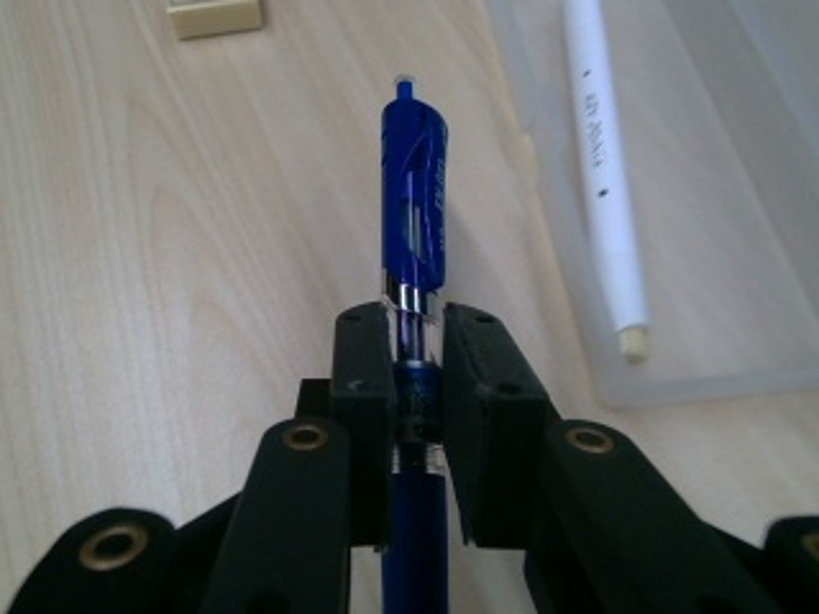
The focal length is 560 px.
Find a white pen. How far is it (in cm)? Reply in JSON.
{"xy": [605, 180], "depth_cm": 15.8}
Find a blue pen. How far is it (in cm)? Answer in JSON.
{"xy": [415, 218], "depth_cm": 9.8}
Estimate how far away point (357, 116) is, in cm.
18.7
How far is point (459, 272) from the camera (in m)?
0.162
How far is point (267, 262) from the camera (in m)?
0.164
